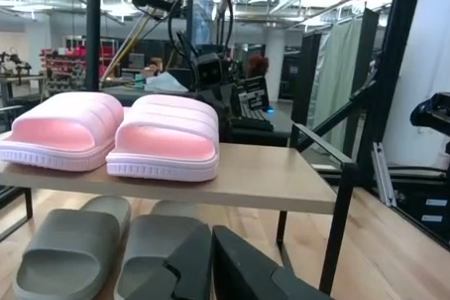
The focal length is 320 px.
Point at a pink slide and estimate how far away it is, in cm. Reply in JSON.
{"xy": [167, 135], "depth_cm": 29.8}
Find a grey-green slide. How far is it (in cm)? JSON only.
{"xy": [48, 281], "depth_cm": 33.9}
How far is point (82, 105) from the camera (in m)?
0.351
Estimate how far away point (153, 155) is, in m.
0.299
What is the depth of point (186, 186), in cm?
31.2
